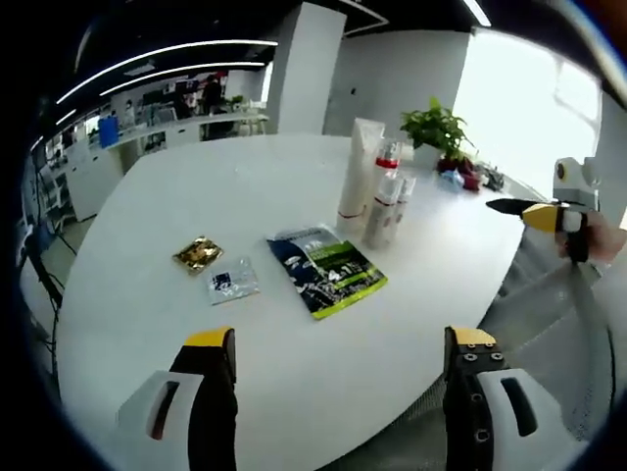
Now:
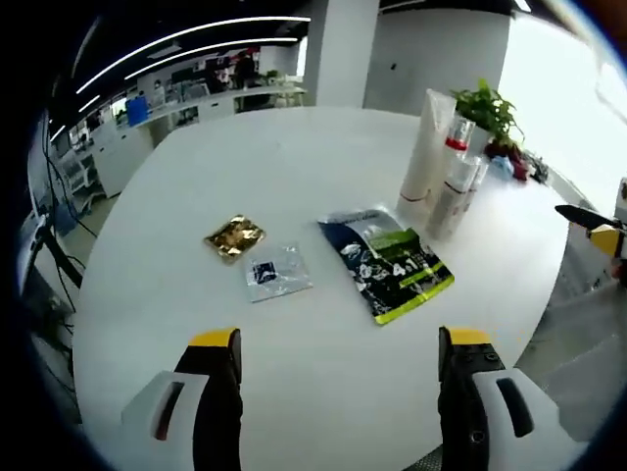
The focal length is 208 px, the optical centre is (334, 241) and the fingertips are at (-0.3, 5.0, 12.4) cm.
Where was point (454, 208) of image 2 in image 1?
[384, 219]
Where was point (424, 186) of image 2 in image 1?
[359, 203]
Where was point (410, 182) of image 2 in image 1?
[346, 200]
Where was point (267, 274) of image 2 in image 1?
[223, 283]
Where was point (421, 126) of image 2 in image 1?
[352, 149]
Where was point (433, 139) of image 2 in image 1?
[363, 161]
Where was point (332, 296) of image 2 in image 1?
[276, 299]
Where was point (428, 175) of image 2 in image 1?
[361, 193]
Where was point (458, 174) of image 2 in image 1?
[386, 189]
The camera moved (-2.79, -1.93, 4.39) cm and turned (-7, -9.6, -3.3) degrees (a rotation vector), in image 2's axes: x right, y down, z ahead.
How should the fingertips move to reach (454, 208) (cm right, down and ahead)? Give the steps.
Same point in image 1: (384, 219)
Lens distortion: too large to triangulate
Depth by eye ≈ 22.9 cm
Right of the camera ≈ 15.2 cm
Down from the camera ≈ -4.2 cm
Offset = (right, down, depth) - fingertips = (15.2, -4.2, 22.9) - (-0.3, 5.0, 12.4) = (15.5, -9.2, 10.5) cm
Between the fingers? no
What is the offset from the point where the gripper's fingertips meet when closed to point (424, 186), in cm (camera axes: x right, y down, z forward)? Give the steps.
Same point in image 1: (359, 203)
Lens distortion: too large to triangulate
Depth by eye ≈ 25.5 cm
Right of the camera ≈ 12.2 cm
Down from the camera ≈ -7.4 cm
Offset = (right, down, depth) - fingertips = (12.2, -7.4, 25.5) - (-0.3, 5.0, 12.4) = (12.5, -12.4, 13.1) cm
Between the fingers? no
